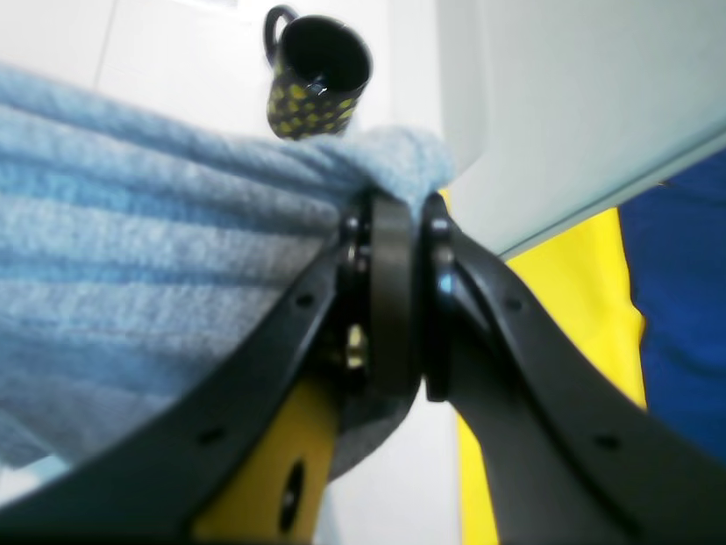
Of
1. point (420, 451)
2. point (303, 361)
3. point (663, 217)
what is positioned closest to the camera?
point (303, 361)

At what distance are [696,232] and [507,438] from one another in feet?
2.27

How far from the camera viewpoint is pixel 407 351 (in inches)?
3.62

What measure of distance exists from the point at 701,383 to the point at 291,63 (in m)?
0.57

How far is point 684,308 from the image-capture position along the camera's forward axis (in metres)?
0.56

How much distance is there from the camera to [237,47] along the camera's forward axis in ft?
1.65

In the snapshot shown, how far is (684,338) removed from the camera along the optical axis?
0.55 m

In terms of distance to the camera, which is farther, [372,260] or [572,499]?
[372,260]

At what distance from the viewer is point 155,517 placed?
49 millimetres

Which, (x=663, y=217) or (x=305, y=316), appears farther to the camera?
(x=663, y=217)

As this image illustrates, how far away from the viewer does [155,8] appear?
1.604ft

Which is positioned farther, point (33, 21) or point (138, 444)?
point (33, 21)

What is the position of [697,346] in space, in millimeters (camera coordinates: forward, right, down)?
(550, 409, 90)

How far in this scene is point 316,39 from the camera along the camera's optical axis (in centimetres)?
43.0

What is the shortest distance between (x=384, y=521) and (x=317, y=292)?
38.0 cm

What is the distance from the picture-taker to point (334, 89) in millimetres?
442

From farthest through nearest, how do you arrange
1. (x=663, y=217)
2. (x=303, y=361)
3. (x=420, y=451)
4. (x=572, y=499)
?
(x=663, y=217) → (x=420, y=451) → (x=303, y=361) → (x=572, y=499)

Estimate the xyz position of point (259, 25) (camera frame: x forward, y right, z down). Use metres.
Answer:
(0.518, -0.107, -0.262)

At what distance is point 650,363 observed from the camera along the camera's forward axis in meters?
0.52

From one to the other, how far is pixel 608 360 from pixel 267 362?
52.9 centimetres

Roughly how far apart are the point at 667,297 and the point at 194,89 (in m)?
0.58

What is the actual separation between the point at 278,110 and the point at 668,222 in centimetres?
51.1

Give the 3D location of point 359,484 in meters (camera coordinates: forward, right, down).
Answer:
(0.409, -0.002, 0.179)
